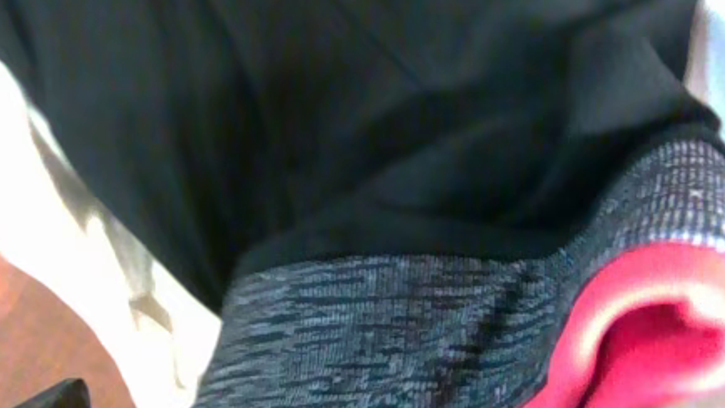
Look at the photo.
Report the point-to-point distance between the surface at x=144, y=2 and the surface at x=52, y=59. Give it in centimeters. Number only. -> 3.5
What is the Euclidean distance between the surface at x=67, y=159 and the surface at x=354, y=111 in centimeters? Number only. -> 9.7
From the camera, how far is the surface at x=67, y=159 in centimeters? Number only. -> 17.3
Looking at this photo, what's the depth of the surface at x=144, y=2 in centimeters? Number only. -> 16.8
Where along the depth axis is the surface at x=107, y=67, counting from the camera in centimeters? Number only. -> 16.7
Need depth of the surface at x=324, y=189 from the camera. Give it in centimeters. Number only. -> 15.9
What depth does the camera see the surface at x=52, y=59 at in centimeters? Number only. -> 16.8
